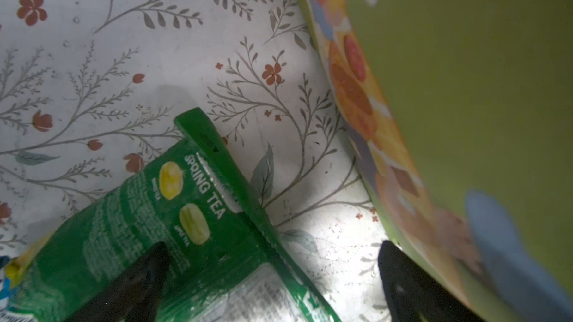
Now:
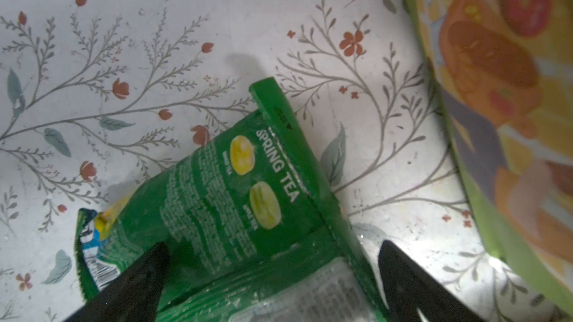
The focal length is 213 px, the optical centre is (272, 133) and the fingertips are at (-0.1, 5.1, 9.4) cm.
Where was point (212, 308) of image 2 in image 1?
out of view
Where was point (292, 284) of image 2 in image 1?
[223, 294]
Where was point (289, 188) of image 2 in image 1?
[215, 207]
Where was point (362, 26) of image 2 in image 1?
[280, 60]
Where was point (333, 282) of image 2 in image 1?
[260, 286]
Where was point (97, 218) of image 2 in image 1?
[9, 264]
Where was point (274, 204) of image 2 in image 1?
[202, 222]
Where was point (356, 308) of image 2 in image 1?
[282, 307]
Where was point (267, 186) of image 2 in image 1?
[195, 206]
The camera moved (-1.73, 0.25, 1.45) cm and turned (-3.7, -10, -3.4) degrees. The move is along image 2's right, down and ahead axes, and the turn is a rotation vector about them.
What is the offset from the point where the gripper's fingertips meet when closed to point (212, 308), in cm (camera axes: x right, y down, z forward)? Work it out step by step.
In image 1: out of view, so can't triangulate
Depth ≈ 9.2 cm
Right of the camera ≈ -2.6 cm
Down from the camera ≈ 7.1 cm
From the fingertips = (right, down, depth) - fingertips = (-2.6, 7.1, 9.2) - (-0.1, 5.1, 9.4) = (-2.5, 2.0, -0.2) cm
Between the fingers? maybe
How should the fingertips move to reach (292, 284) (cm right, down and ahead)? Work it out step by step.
In image 1: (223, 294)
Lens distortion: small
With the camera's turn undone = (223, 294) rotated by (3.7, 10, 3.4) degrees = (254, 268)
Parallax in x = 254 - 292 = -38 px
Pixels from centre = 254 - 272 = -18 px
Depth = (focal length × move right - pixels from centre × move ahead) / parallax = (213 × (-1.73) - (-18) × 1.45) / (-38) = (-368.49 - (-26.1)) / (-38) = -342.39 / (-38) = 9.0 cm
Right of the camera ≈ 0.8 cm
Down from the camera ≈ 6.0 cm
From the fingertips = (right, down, depth) - fingertips = (0.8, 6.0, 9.0) - (-0.1, 5.1, 9.4) = (0.9, 0.9, -0.4) cm
Between the fingers? yes
